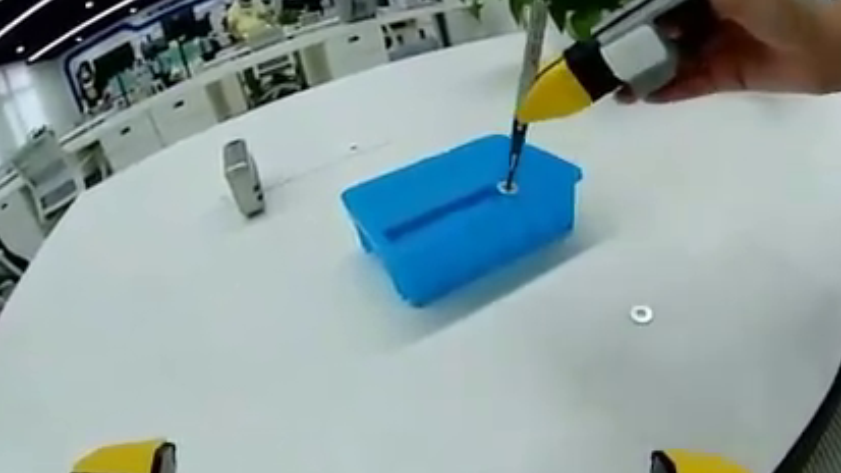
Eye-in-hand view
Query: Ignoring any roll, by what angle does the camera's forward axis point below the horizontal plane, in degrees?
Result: 34
